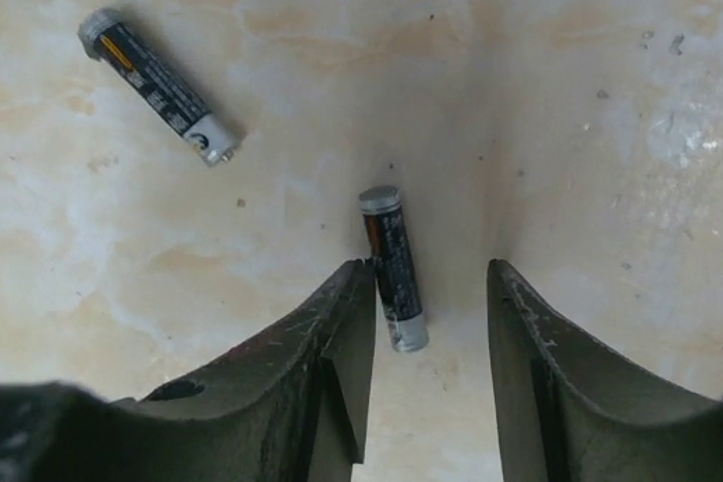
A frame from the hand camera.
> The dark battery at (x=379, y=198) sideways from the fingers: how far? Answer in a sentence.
Laterally, the dark battery at (x=379, y=198) lies away from the gripper tips by 0.4 in to the left.
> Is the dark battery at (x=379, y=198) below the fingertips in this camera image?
No.
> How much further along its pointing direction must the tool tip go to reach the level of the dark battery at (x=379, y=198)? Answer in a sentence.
Looking down the gripper's axis, the fingertips are behind the dark battery at (x=379, y=198) by 0.5 in.
